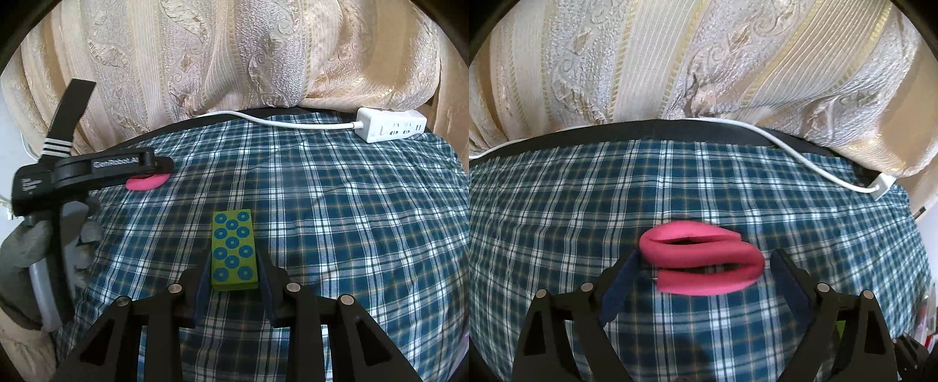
Question: The point at (285, 333) vs the cloth near (351, 221): is the first one farther from the camera? (Y/N)
Answer: N.

Question: Depth reading at the green block near (233, 250)? Reply in plain English.
Answer: Estimated at 0.115m.

Question: How long would a straight line from the green block near (233, 250) to the cloth near (351, 221) be? Reply in plain English.
Answer: Straight line: 0.103m.

Question: Is the point at (386, 154) less than 0.3m from the camera? (Y/N)
Answer: Y.

Question: Which object, the point at (284, 55) or the point at (130, 290), has more distance to the camera? Reply in plain English.
Answer: Farther: the point at (284, 55)

